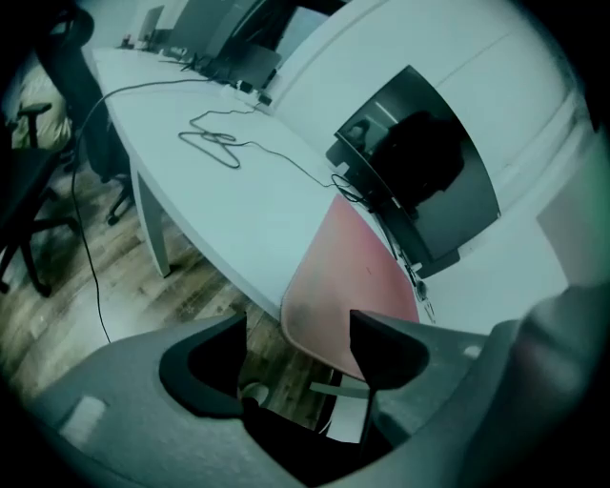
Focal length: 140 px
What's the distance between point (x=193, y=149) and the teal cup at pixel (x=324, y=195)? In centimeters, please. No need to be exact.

not in frame

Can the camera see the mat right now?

yes

